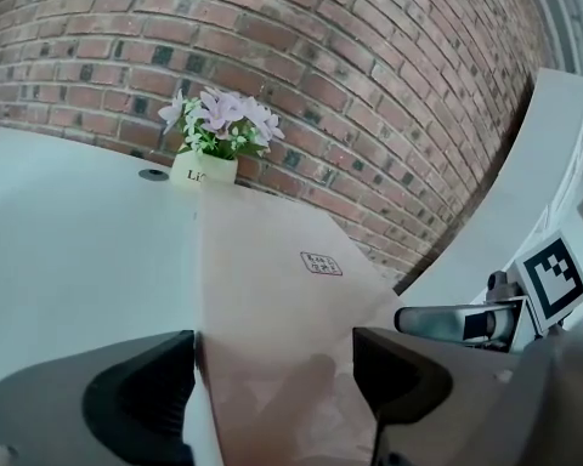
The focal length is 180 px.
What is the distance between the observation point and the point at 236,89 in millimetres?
315

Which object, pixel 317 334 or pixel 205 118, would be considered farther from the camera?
pixel 205 118

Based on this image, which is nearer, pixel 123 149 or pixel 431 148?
pixel 123 149

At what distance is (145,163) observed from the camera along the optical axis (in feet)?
1.01

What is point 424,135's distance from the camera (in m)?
0.45

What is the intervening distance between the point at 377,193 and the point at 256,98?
413 mm

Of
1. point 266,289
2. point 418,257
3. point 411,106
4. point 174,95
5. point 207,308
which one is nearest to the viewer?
point 207,308

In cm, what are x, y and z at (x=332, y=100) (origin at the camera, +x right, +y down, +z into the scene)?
(9.6, -30.0, 36.6)

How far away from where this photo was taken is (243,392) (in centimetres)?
6.1

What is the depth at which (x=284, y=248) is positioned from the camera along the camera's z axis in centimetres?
14.6

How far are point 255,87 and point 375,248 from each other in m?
0.63

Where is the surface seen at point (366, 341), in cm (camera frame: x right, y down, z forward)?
(3.6, 5.0, 7.5)

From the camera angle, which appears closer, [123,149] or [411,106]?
[123,149]

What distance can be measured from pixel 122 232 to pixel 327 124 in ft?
1.46

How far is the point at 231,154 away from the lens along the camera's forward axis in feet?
1.00

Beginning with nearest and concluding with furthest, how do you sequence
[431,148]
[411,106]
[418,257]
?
[411,106] < [431,148] < [418,257]

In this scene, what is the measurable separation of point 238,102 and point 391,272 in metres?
0.85

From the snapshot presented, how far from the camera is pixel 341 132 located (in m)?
0.41

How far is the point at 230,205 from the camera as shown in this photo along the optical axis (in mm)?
158

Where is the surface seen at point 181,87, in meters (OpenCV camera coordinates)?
(-0.216, -0.304, 0.283)

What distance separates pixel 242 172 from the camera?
418 millimetres

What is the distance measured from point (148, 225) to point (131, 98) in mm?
327

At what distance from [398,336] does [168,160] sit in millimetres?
489
